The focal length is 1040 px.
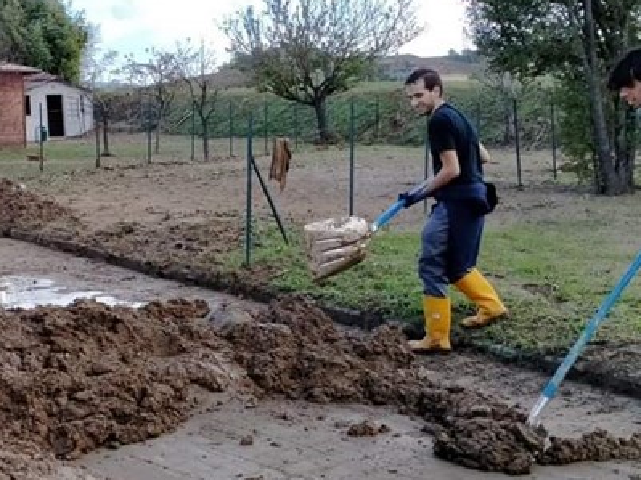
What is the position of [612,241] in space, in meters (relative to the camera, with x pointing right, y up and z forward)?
(2.97, -0.03, 11.12)

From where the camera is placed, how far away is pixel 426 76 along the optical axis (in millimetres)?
6503

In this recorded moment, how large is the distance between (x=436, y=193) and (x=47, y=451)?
2916 millimetres

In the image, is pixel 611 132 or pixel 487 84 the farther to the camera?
pixel 487 84

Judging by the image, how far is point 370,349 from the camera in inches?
247

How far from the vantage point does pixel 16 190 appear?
1487 centimetres

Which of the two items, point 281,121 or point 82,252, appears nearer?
point 82,252

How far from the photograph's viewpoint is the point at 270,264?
9.56 m

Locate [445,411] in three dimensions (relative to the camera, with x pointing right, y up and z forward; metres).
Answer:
(0.64, -0.88, 5.43)

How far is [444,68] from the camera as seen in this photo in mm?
45557

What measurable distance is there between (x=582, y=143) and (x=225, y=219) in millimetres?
6410

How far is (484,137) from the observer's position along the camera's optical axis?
30.1 m

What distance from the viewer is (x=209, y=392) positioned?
18.8 feet

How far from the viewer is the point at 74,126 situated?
3845cm

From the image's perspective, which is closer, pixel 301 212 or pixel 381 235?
pixel 381 235

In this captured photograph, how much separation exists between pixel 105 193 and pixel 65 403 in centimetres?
1303

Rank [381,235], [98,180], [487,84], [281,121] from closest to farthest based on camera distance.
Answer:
1. [381,235]
2. [98,180]
3. [487,84]
4. [281,121]

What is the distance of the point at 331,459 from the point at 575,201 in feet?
36.7

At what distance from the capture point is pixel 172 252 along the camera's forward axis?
420 inches

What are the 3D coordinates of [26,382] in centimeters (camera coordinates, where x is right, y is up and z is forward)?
(-154, -75, 532)

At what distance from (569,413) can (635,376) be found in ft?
1.74

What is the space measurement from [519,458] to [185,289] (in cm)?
505

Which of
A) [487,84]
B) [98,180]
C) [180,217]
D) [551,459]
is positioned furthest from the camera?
[487,84]
